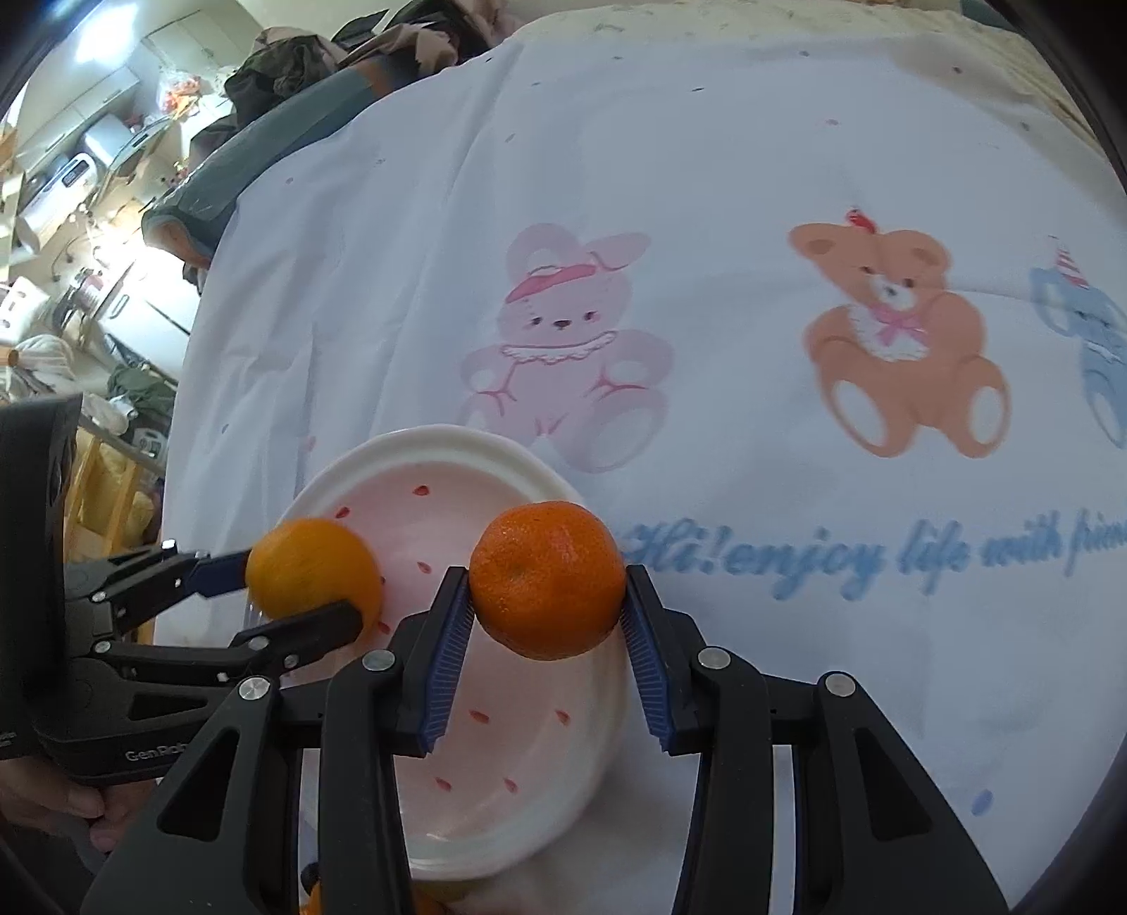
How wide is the smaller deep-orange mandarin at (546, 566) from the gripper's point of view? A rough figure will do.
~0.04 m
Pick the nearer of the cartoon bear at (898, 357) and the pink rabbit at (573, 379).
the cartoon bear
